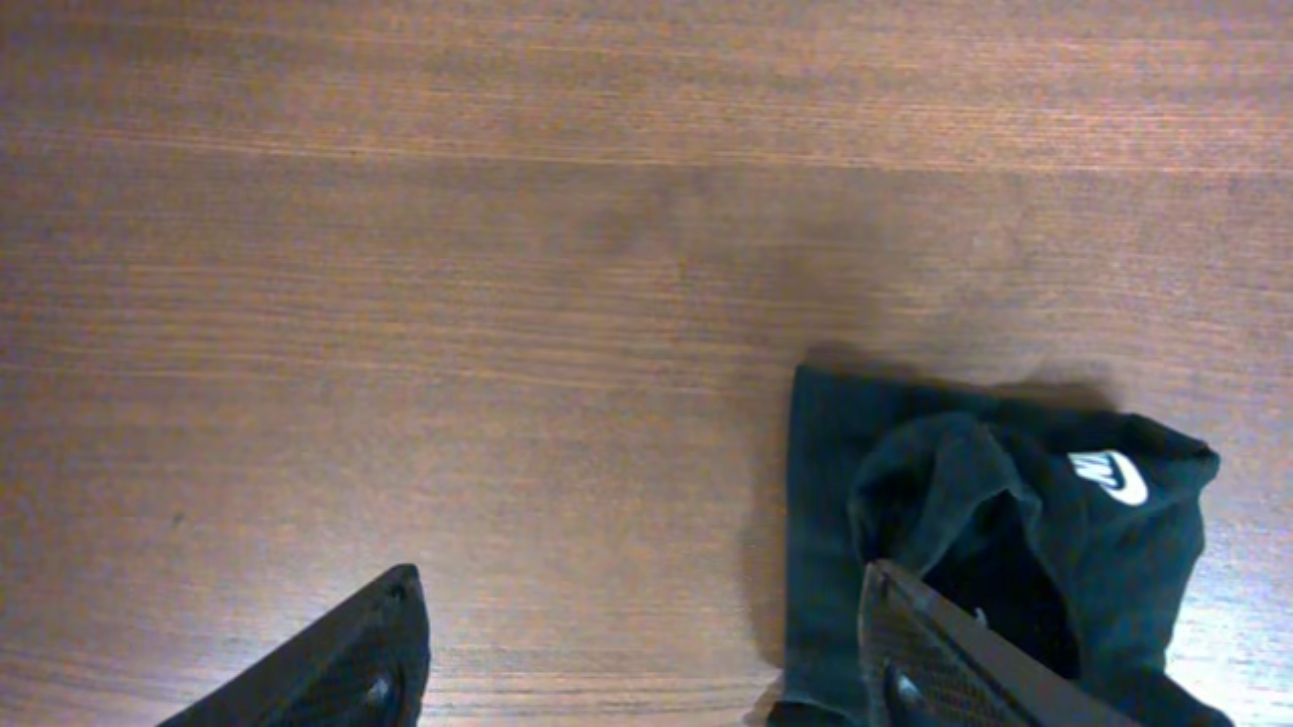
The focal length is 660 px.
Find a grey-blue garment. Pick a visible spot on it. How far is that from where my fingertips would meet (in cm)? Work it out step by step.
Where the fingertips would meet: pixel (642, 597), depth ≈ 9.5 cm
Grey-blue garment: pixel (1057, 493), depth ≈ 25.7 cm
Ahead = object depth - fingertip depth = 25.7 - 9.5 = 16.2 cm
Right of the fingertips ≈ 16.2 cm
Down from the fingertips ≈ 1.7 cm
Total distance = sqrt(ahead^2 + right^2 + down^2) = sqrt(16.2^2 + 16.2^2 + 1.7^2) = 23.0 cm
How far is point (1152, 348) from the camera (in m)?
0.30
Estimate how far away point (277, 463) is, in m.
0.31
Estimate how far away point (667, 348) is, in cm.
30.4
